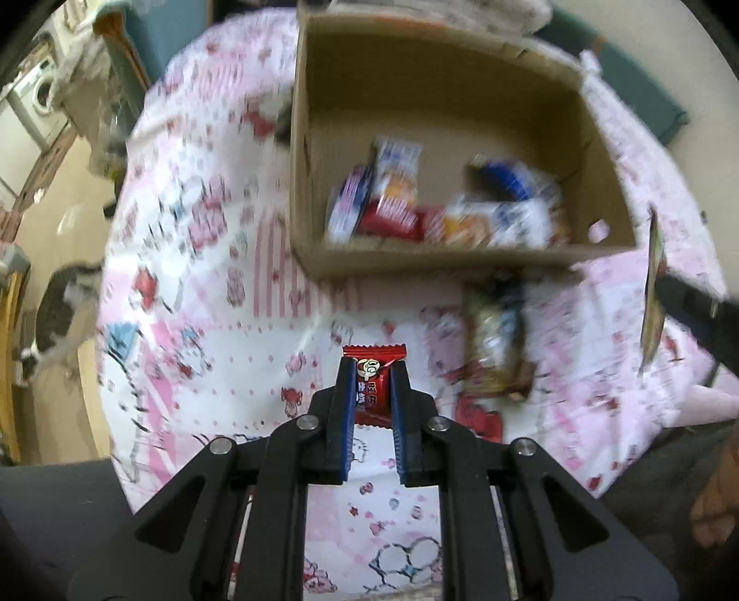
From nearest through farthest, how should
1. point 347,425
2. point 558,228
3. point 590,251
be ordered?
point 347,425, point 590,251, point 558,228

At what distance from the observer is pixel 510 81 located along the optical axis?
0.192m

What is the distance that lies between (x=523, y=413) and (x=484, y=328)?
0.080 m

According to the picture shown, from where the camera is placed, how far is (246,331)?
190mm

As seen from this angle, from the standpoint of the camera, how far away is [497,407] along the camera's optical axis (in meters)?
0.194

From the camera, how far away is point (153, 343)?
172 mm

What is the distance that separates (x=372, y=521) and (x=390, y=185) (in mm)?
244

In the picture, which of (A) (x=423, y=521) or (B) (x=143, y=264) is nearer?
(A) (x=423, y=521)

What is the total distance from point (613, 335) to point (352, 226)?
293 millimetres

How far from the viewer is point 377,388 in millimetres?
113

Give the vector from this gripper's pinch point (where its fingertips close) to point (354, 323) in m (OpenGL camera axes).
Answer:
(-0.012, 0.015, -0.075)

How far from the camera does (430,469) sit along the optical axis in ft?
0.212

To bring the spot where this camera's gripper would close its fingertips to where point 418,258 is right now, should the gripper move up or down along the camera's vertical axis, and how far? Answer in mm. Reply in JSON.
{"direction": "up", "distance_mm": 56}

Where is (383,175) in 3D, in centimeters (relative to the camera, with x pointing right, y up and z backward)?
(0.9, 9.3, -20.7)

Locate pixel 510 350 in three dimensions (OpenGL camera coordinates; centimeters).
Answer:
(11.1, -4.3, -20.5)

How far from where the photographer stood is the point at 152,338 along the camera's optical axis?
0.568ft

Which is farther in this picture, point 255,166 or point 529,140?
point 529,140

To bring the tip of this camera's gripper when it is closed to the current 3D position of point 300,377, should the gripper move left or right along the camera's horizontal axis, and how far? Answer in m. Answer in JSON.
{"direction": "left", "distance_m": 0.049}

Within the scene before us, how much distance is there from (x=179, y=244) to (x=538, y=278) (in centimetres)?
33.1

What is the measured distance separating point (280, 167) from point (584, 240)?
1.046ft

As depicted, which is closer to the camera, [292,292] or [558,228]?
[292,292]

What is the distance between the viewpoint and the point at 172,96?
0.904ft

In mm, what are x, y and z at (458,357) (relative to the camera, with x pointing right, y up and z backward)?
(67, -46, -207)

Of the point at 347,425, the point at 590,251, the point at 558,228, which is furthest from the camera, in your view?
the point at 558,228

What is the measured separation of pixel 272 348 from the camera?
19.0 cm

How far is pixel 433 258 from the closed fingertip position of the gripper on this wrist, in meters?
0.073

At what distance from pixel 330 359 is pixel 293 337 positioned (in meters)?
0.030
